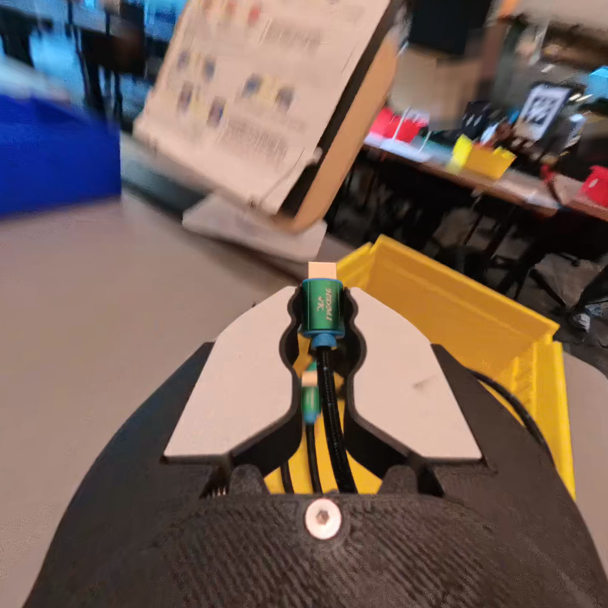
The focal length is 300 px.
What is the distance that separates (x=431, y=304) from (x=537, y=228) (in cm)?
165.9

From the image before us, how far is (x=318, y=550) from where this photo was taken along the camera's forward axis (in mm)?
45

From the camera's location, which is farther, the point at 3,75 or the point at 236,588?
the point at 3,75

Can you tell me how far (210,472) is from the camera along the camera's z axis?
6.1 cm

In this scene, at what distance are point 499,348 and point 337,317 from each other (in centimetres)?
29.4

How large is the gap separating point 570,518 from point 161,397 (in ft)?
0.294

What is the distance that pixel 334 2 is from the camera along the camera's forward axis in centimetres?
33.7

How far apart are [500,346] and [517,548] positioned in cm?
34.1

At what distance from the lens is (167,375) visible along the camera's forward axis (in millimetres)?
277

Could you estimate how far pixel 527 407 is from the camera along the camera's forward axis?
0.234 metres

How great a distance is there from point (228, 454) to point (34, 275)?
0.391 meters

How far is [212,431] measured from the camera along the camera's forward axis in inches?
2.71

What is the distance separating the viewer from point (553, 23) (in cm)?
464.6

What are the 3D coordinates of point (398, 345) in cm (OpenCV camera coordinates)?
(3.0, 1.3, 9.2)

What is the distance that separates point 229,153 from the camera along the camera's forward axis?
1.270 ft

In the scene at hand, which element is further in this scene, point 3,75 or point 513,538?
point 3,75

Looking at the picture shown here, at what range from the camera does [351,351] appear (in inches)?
4.00

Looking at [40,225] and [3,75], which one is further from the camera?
[3,75]

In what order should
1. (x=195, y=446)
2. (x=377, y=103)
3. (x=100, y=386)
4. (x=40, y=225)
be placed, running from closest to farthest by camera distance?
(x=195, y=446), (x=100, y=386), (x=377, y=103), (x=40, y=225)

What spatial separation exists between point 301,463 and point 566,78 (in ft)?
23.618

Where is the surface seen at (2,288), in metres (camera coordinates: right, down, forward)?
(-0.298, -0.015, 0.320)

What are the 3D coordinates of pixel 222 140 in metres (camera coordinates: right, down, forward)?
(-0.102, -0.208, 0.394)

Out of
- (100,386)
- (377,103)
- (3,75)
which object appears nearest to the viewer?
(100,386)
